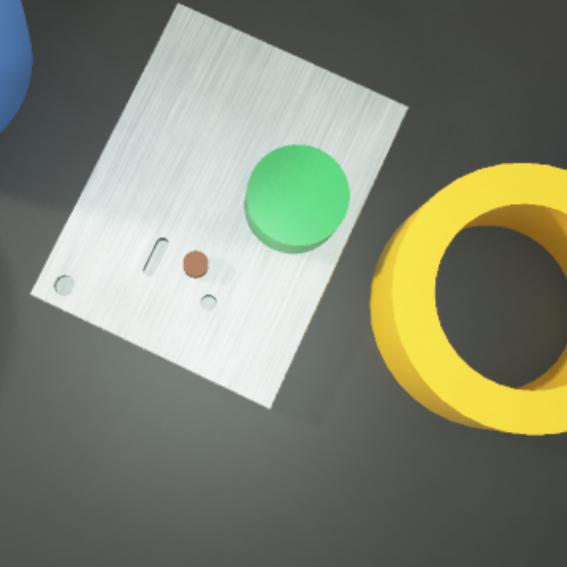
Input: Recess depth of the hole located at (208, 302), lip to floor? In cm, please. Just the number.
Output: 0.9
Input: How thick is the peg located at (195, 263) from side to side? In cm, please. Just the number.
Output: 1.1
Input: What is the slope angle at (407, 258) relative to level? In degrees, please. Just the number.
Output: 1
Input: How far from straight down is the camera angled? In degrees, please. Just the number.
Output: 9
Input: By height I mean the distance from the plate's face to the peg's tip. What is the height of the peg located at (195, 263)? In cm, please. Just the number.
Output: 0.8
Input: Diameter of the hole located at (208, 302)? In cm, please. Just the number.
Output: 0.7
